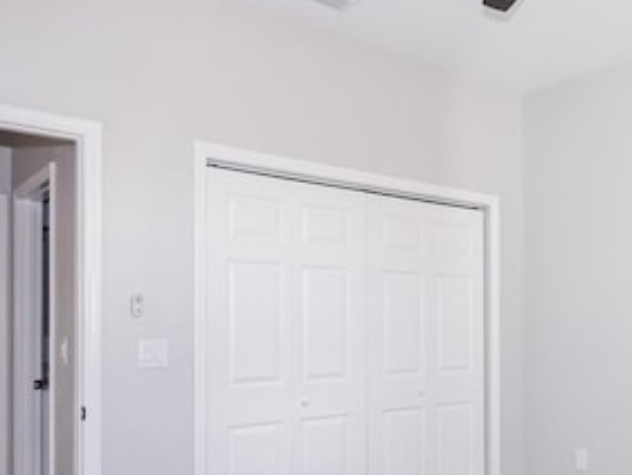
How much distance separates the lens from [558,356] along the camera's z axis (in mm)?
4275

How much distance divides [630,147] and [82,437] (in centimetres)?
325

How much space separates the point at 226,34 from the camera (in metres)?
3.69

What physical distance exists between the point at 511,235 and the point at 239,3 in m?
2.16

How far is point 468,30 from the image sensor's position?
3.82 metres

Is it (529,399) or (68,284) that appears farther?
(529,399)

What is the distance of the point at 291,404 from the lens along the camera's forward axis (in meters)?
3.72

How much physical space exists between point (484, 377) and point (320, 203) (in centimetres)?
160

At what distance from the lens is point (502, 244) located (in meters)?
4.55

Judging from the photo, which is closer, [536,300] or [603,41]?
[603,41]

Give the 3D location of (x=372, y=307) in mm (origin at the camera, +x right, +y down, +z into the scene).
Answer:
(333, 406, 4048)

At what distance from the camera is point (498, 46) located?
3.98 m

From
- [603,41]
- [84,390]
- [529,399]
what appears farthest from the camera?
[529,399]

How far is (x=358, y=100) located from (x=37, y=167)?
6.08ft

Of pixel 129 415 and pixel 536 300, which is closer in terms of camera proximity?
pixel 129 415

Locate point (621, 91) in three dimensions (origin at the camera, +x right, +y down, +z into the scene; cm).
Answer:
(182, -89, 402)

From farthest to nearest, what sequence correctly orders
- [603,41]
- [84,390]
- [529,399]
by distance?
[529,399], [603,41], [84,390]

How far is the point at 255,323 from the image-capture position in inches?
144

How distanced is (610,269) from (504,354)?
36.7 inches

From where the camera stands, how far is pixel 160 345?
3342 millimetres

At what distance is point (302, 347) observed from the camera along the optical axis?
3785 mm

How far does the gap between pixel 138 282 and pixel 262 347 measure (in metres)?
0.69

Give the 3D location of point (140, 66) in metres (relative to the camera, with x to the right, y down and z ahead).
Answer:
(-0.73, -0.73, 3.46)
